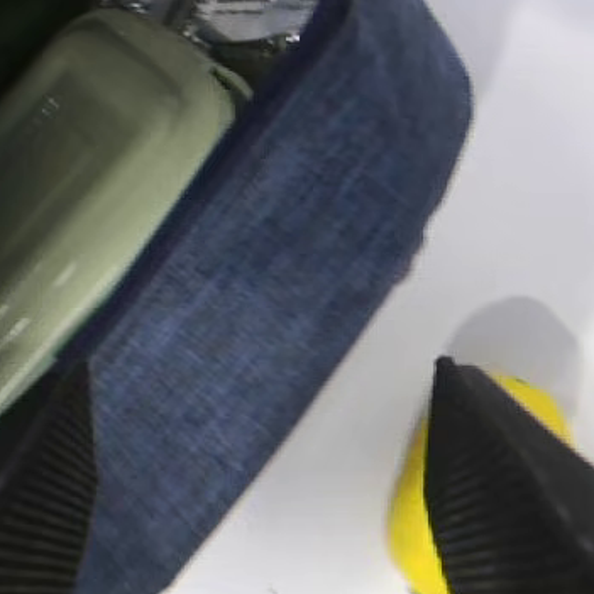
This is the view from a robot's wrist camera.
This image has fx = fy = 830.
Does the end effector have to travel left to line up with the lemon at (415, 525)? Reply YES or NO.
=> NO
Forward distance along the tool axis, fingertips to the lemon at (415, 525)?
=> around 9.5 cm
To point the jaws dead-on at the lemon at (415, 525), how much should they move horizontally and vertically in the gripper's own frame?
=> 5.0 cm to the right / 10.8 cm down
